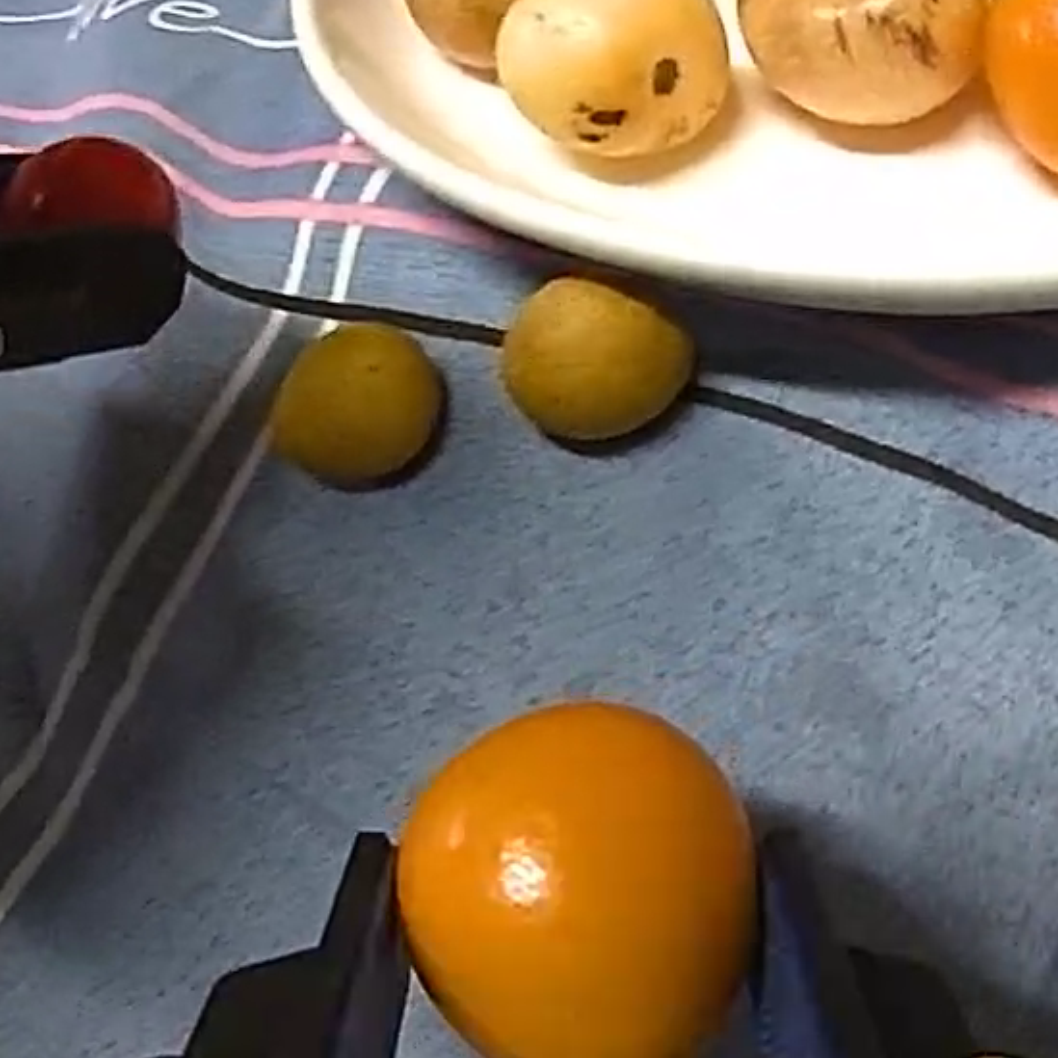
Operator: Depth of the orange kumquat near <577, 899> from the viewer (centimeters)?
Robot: It's 10.2 centimeters away.
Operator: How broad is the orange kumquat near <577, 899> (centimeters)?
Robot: I'd say 3.7 centimeters.
